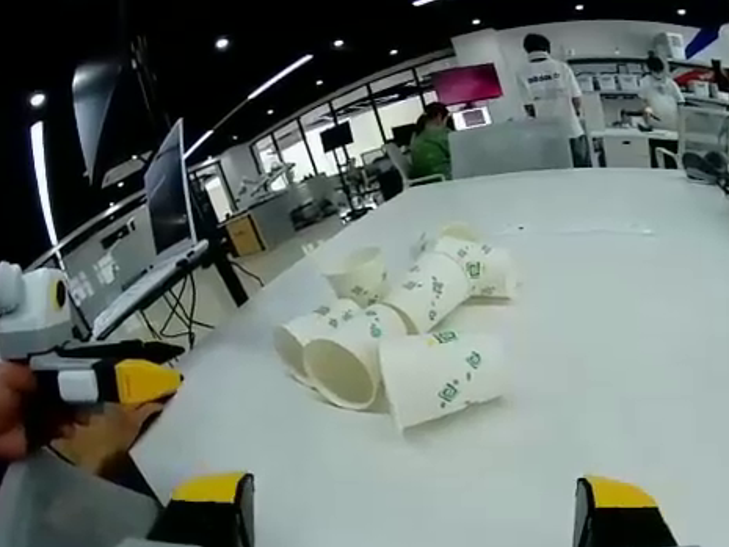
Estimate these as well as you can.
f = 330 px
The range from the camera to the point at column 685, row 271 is 259 millimetres.
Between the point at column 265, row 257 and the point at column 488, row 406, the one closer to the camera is the point at column 488, row 406.
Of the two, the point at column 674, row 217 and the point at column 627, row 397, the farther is the point at column 674, row 217.
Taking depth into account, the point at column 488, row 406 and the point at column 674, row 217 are 529 millimetres apart.
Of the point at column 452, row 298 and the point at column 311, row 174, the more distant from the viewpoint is the point at column 311, row 174.
